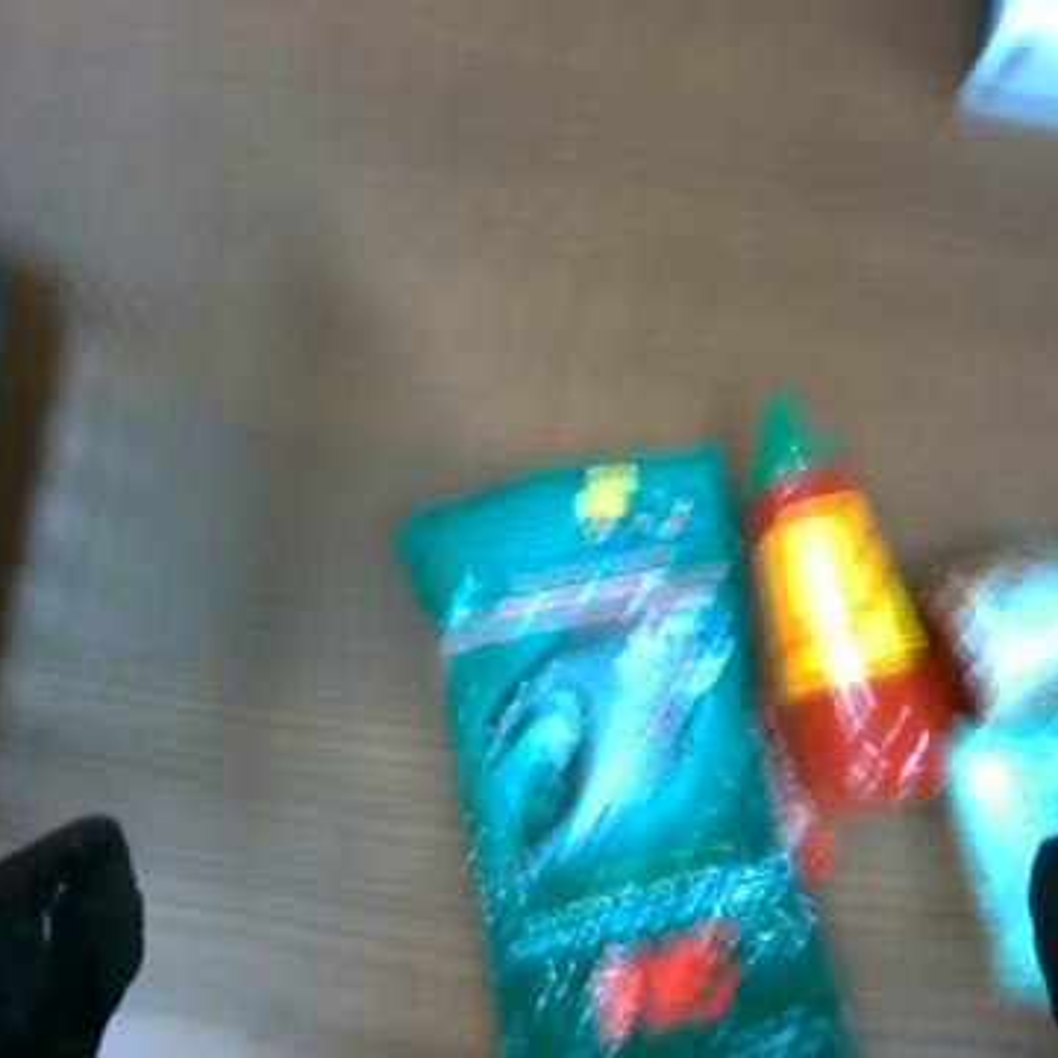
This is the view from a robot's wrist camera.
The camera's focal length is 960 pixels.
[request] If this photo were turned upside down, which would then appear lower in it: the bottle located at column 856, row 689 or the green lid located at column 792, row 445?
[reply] the green lid
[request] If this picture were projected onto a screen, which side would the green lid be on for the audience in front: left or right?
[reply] right
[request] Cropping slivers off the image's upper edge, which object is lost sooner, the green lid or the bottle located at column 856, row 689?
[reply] the green lid
